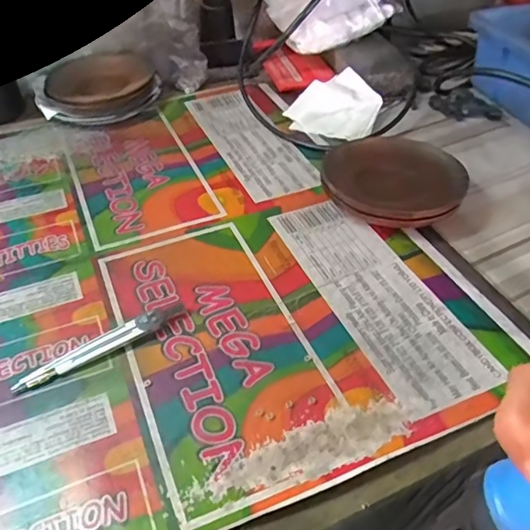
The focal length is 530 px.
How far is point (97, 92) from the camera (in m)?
0.559
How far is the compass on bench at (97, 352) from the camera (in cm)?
33.5
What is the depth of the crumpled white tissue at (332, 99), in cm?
54.9
